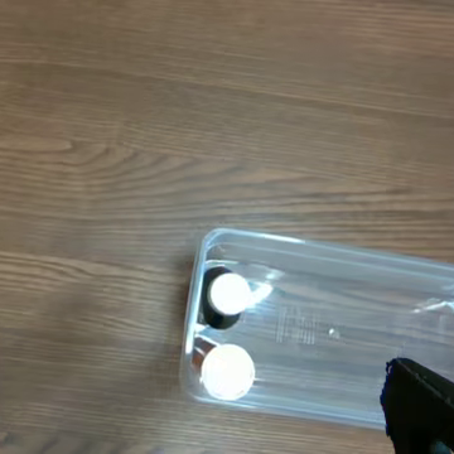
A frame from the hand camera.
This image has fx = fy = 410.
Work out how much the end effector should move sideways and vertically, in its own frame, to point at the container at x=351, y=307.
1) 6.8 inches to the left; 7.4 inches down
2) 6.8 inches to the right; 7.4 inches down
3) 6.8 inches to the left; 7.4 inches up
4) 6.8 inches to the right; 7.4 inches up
2) 6.8 inches to the right; 7.4 inches down
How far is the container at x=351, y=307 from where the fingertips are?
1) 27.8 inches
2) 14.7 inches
2) 14.7 inches
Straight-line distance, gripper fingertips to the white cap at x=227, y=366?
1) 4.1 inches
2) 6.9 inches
2) 6.9 inches
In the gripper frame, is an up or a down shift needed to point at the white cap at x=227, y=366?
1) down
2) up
1) down
